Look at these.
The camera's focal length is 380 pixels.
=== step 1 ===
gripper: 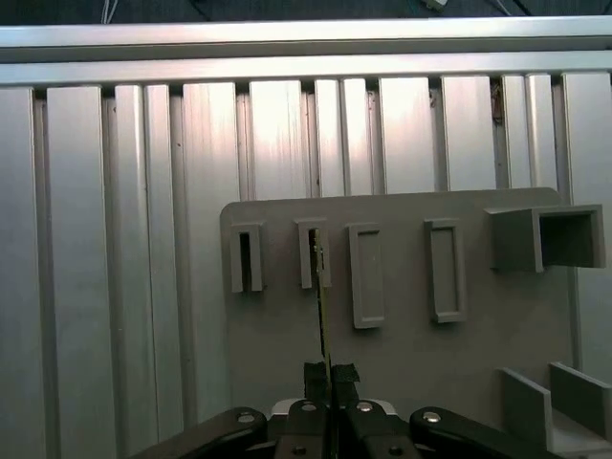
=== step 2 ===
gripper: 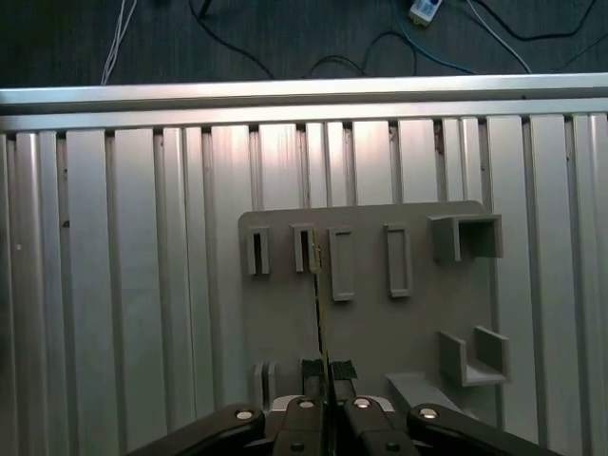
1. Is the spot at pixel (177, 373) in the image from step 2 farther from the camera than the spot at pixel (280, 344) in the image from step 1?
yes
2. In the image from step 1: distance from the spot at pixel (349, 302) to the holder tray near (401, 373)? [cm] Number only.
5.3
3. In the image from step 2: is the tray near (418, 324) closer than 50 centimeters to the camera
yes
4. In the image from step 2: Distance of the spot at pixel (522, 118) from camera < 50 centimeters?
yes
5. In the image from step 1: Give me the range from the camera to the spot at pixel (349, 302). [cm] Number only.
22.0
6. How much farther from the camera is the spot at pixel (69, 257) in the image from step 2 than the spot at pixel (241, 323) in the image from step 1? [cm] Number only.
8.9
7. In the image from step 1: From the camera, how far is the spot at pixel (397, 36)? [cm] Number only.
23.3
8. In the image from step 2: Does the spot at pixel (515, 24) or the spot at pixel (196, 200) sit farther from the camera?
spot at pixel (515, 24)
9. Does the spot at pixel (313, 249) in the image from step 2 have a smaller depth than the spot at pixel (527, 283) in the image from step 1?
no
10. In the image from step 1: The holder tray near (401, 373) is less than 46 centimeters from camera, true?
yes
